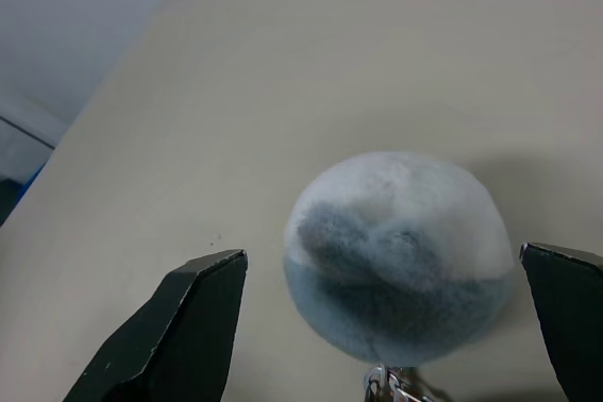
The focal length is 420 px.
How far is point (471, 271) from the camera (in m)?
0.105
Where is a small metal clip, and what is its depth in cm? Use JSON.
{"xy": [386, 397], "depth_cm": 14.4}
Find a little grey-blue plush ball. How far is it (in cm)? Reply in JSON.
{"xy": [395, 256], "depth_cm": 10.2}
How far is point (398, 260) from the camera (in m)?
0.102
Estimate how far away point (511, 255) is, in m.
0.117
